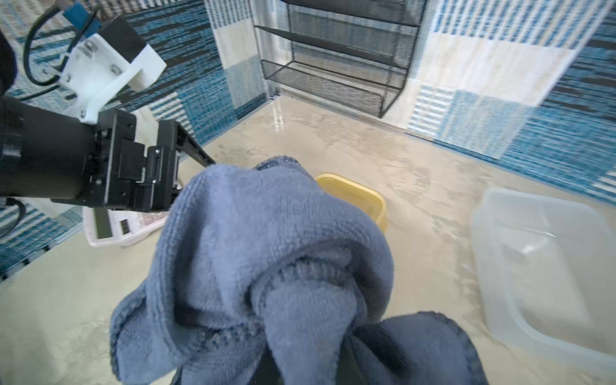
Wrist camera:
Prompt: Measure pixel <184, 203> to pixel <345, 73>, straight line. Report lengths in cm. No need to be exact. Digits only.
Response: 57

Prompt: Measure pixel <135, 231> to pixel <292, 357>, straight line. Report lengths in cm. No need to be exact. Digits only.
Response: 40

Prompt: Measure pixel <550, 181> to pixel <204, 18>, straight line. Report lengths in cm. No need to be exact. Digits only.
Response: 81

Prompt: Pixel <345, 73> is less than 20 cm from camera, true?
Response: No

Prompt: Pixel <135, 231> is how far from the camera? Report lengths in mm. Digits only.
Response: 358

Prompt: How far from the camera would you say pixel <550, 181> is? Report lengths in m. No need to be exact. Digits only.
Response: 0.43

